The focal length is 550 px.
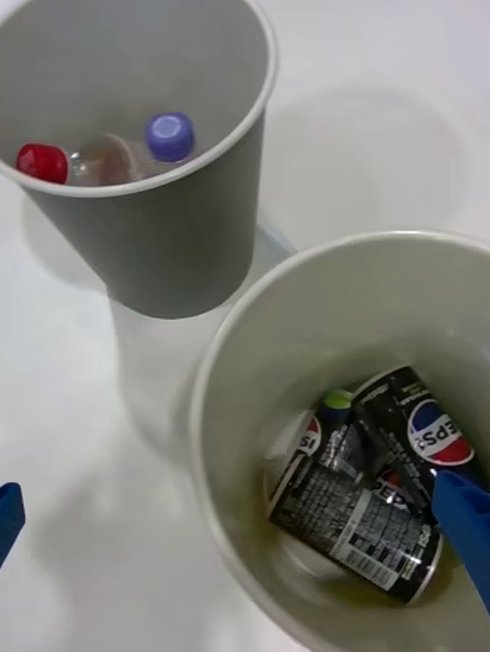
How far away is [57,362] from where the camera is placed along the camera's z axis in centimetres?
51.3

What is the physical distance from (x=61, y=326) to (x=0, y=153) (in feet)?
0.69

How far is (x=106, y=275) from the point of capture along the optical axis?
45.9 centimetres

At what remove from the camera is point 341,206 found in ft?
1.86

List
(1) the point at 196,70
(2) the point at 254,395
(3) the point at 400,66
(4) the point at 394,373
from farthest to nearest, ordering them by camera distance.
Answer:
(3) the point at 400,66 → (1) the point at 196,70 → (4) the point at 394,373 → (2) the point at 254,395

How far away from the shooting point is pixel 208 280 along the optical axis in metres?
0.47

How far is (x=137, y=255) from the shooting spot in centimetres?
39.7

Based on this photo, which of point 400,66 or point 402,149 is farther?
point 400,66

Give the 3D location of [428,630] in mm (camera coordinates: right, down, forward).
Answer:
(97, 161, 286)

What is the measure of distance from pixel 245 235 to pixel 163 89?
0.462 feet

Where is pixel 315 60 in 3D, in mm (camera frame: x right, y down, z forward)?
(82, -314, 652)

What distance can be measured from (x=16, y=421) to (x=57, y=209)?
23.8 centimetres

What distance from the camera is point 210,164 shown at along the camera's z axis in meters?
0.33

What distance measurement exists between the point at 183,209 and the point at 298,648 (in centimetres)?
33.7

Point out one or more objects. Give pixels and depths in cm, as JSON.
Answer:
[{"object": "gray bin", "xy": [177, 252], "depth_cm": 40.2}, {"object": "can", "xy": [384, 483], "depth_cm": 39.4}, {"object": "red-capped bottle", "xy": [39, 160], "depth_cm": 37.0}]

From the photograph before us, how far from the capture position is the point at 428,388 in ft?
1.28

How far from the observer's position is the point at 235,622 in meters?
0.42

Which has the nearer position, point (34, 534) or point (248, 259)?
point (34, 534)
